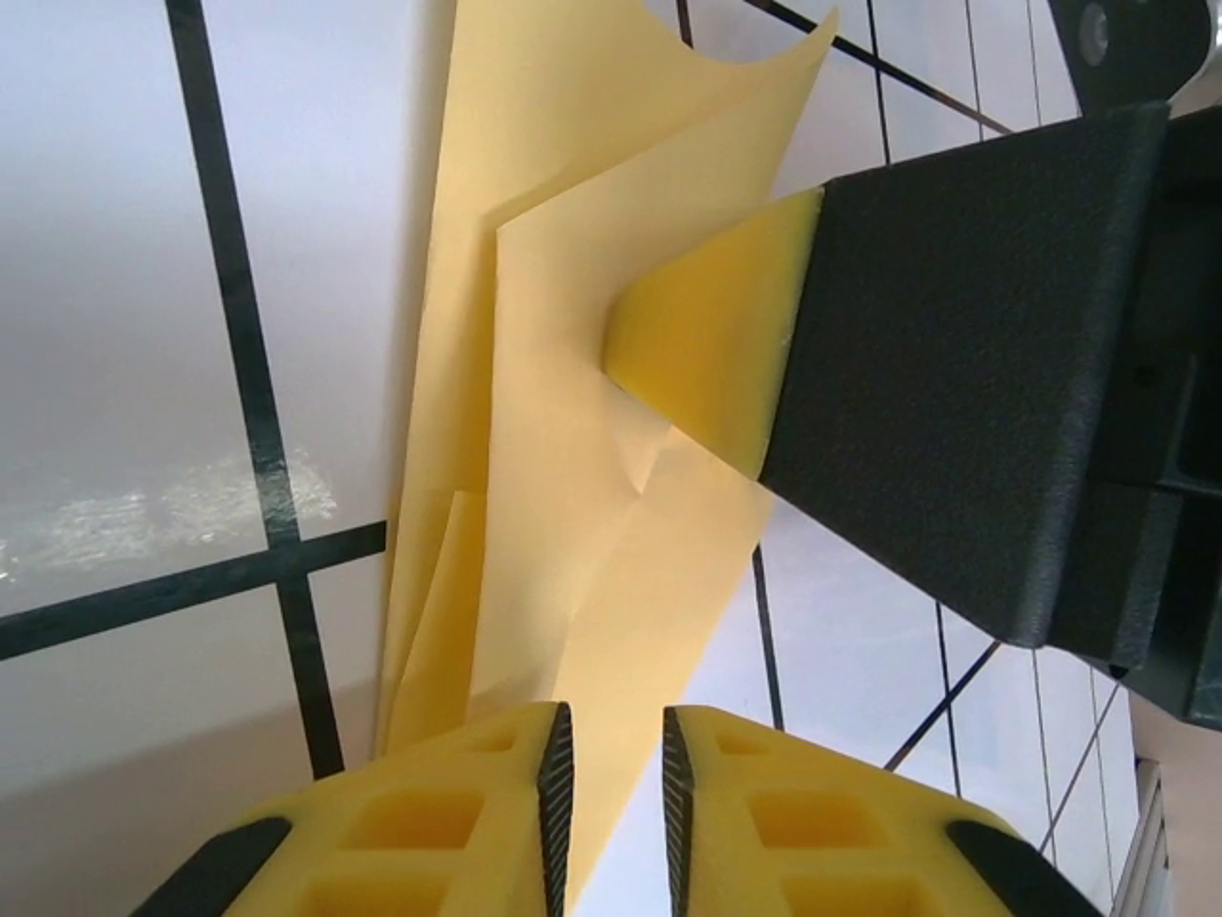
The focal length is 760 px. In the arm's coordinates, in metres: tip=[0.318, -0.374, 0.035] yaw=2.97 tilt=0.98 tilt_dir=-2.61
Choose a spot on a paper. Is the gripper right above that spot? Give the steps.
Paper: at (573, 478)
Going straight down, the gripper lands at: (491, 709)
Gap right in the picture: about 0.013 m
Gap up in the picture: about 0.035 m
Picture right, in the arm's axes = (cos(yaw), sin(yaw)) = (cos(2.97), sin(2.97)) = (-0.985, 0.171)
Picture up, in the arm's axes = (-sin(yaw), cos(yaw)) = (-0.171, -0.985)
Move = gap right * picture right + gap up * picture up = 0.013 * (-0.985, 0.171) + 0.035 * (-0.171, -0.985) = (-0.019, -0.032) m
New position = tip + move = (0.318, -0.374) + (-0.019, -0.032) = (0.299, -0.406) m
Length of the move = sqrt((-0.019)^2 + (-0.032)^2) = 0.037 m
Lined up (within 0.02 m)? 0.037 >= 0.02, so no
